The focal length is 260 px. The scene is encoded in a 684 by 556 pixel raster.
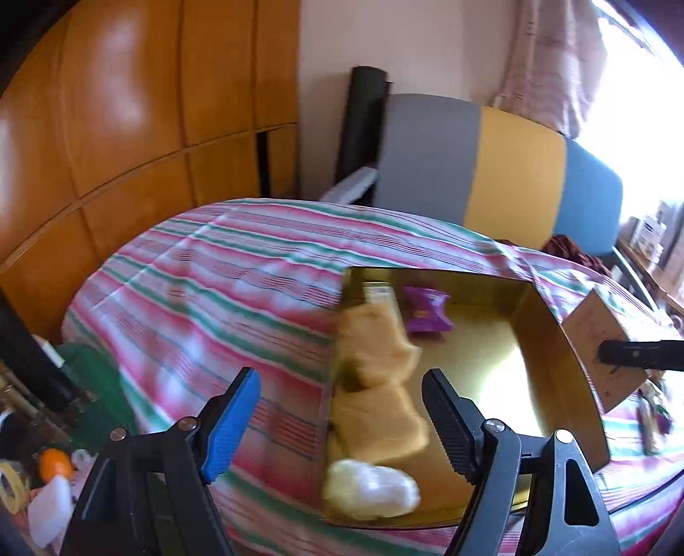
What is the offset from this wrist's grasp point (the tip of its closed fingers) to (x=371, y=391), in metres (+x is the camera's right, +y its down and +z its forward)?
(0.026, 0.041, 0.076)

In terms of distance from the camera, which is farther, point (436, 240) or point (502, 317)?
point (436, 240)

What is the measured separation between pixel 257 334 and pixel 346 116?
1.07 metres

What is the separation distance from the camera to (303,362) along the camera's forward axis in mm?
276

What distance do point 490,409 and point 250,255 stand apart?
422mm

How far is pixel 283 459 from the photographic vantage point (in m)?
0.19

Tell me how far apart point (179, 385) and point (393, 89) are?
4.380ft

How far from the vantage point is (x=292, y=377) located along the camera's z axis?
0.855 feet

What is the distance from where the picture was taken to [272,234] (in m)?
0.49

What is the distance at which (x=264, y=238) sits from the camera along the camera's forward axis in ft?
1.57

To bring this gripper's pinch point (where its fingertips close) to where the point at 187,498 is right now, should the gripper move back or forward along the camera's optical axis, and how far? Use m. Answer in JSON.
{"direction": "back", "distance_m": 0.090}

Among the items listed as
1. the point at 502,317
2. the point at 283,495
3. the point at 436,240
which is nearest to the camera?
the point at 283,495

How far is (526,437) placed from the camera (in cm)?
6.1

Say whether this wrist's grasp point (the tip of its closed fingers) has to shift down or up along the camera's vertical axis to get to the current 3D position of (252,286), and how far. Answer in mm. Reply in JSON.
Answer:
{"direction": "up", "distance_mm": 54}

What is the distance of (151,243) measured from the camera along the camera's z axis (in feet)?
1.58

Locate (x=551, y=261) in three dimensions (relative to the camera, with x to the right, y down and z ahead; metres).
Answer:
(0.520, -0.094, 0.487)

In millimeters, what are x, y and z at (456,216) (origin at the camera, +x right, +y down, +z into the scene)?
(455, -323, 916)

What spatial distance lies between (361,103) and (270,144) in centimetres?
44.2

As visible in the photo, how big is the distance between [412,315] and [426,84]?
46.64 inches

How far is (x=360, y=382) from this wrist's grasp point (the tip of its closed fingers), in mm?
83

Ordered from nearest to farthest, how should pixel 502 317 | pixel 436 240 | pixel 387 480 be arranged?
pixel 387 480 < pixel 502 317 < pixel 436 240

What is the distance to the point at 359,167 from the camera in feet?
3.39

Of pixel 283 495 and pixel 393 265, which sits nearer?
pixel 283 495

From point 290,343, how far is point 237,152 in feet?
2.96

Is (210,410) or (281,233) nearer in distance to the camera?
(210,410)

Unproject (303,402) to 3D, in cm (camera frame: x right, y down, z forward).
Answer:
(-3.5, 10.0, 23.9)

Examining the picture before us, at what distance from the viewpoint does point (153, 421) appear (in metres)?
0.19
